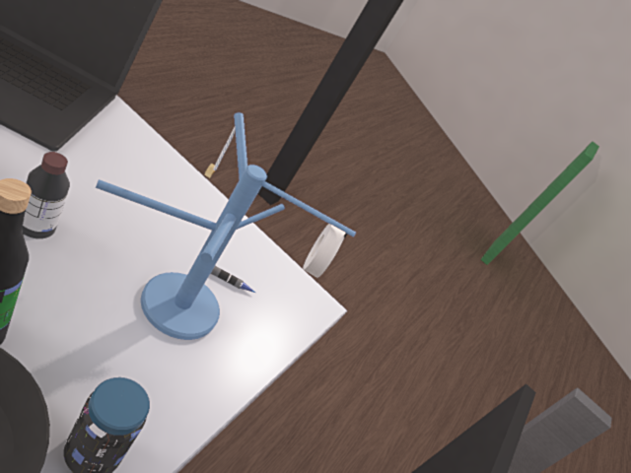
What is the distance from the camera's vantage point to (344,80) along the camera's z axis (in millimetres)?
2128

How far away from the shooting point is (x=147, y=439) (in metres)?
0.69

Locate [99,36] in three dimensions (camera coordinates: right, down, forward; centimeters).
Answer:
(-40.7, -37.5, 109.1)

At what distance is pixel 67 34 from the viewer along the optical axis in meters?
1.09

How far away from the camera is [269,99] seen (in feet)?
10.45

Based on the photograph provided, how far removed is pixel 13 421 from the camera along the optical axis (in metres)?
0.62

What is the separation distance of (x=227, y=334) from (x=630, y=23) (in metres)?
3.21

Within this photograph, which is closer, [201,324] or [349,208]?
[201,324]

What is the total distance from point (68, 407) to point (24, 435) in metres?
0.07

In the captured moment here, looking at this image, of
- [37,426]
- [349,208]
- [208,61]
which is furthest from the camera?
[208,61]

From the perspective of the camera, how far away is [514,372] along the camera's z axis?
2524 mm

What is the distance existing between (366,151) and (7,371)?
2.84 m

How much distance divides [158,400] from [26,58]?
0.70 metres

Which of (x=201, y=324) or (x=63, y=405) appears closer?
(x=63, y=405)

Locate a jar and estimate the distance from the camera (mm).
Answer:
(106, 426), 557 mm

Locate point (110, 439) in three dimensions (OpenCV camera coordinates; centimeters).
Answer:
(-20.0, 19.8, 56.8)

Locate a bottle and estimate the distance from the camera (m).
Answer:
(46, 196), 0.759 m

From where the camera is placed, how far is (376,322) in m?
2.30

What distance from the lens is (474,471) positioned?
2.607ft
